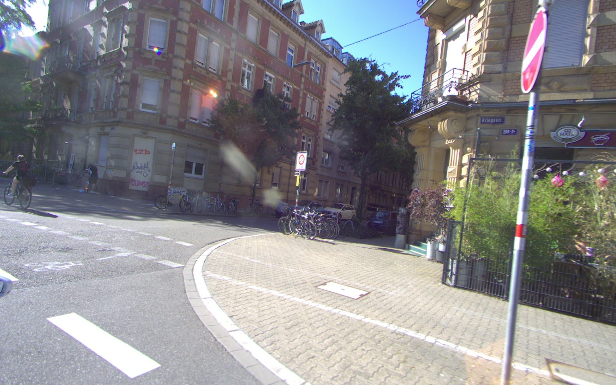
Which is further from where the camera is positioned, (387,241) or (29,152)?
(29,152)

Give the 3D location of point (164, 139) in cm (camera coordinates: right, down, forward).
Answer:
(-891, -364, 1952)

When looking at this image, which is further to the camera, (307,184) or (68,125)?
(307,184)

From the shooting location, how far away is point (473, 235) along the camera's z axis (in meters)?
6.50

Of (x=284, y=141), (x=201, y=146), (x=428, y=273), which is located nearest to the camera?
(x=428, y=273)

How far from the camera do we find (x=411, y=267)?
8032 millimetres

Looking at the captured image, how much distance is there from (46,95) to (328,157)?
26.2 metres

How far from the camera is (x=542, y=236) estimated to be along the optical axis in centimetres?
574

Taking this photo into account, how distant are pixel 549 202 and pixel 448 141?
183 inches

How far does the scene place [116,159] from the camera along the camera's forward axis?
19.1 metres

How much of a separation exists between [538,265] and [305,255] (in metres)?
4.96

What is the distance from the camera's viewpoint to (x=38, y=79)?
2868cm

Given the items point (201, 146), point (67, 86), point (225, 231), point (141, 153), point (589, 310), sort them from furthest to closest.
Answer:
point (67, 86) → point (201, 146) → point (141, 153) → point (225, 231) → point (589, 310)

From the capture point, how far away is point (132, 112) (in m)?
19.2

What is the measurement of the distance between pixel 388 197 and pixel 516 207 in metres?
44.0

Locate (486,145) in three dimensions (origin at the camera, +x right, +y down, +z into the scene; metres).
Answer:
(4.96, -1.49, 8.86)

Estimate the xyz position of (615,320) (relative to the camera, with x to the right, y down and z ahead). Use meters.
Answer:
(4.86, 1.82, 5.02)

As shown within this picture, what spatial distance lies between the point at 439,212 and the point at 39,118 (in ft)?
111

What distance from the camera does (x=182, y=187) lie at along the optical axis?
20.5 metres

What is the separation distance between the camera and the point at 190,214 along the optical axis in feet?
52.5

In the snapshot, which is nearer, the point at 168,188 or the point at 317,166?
the point at 168,188

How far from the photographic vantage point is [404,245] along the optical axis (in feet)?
37.3

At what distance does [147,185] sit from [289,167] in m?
12.9
